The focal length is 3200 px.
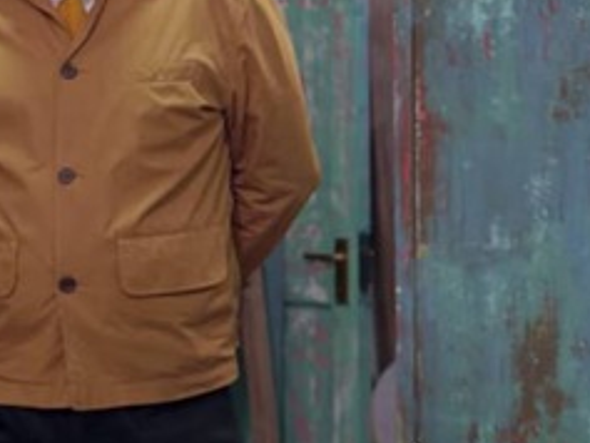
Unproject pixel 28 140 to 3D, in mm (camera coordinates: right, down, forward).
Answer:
(-391, -119, 4707)

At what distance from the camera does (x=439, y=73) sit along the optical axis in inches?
220

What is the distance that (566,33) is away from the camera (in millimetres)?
5470

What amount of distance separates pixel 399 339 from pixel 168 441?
105 centimetres

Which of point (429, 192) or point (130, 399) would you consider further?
point (429, 192)

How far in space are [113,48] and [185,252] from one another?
318mm

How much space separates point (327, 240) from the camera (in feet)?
23.8

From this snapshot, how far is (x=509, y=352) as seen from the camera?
557 cm

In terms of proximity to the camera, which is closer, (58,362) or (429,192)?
(58,362)

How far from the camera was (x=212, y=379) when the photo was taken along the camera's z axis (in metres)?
4.75

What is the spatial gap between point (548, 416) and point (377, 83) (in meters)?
2.14

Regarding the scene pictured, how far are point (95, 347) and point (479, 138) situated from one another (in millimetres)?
1136

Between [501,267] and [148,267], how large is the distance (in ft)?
3.41

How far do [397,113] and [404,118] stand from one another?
0.05ft

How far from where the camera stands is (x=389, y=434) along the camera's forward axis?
7.53 m

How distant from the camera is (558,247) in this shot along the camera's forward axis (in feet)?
18.0

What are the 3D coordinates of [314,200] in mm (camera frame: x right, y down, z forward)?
(45, -48, 7250)

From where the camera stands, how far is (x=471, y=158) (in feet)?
18.3

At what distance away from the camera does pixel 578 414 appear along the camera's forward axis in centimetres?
551

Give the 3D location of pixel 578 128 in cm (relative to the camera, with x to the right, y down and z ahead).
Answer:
(49, -16, 547)
